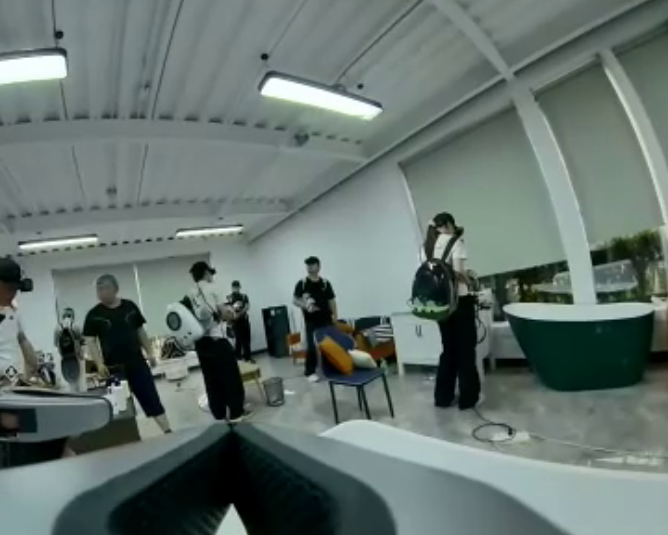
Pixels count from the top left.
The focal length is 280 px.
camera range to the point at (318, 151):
301.2 cm
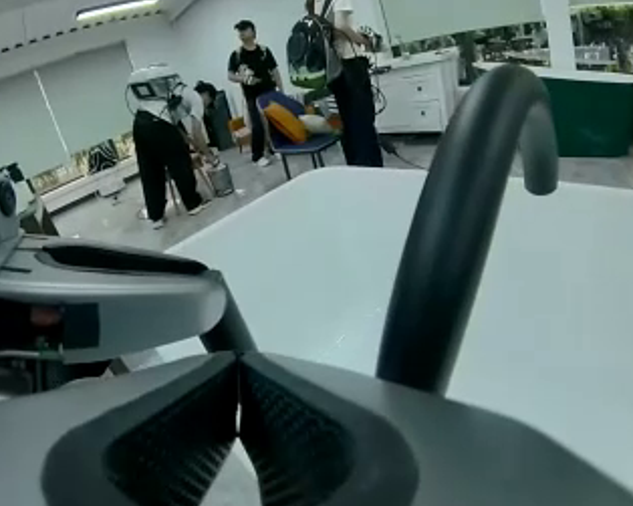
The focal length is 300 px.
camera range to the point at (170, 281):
12.9 cm
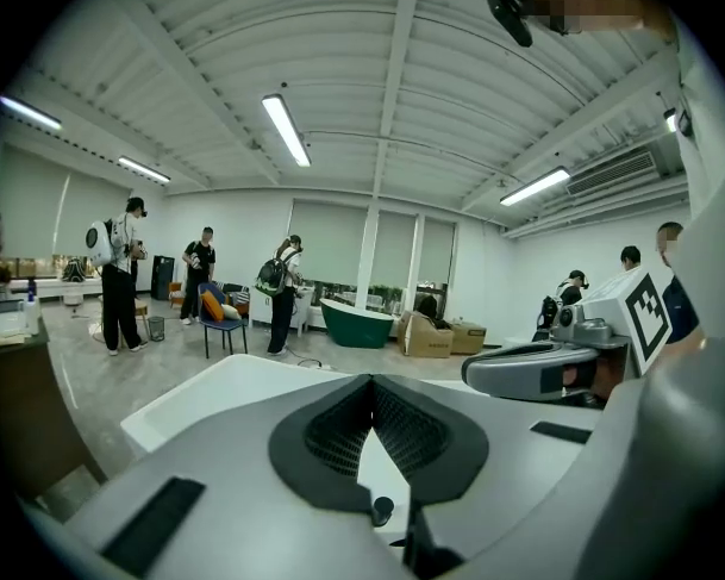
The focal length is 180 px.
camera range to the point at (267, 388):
81.7 cm
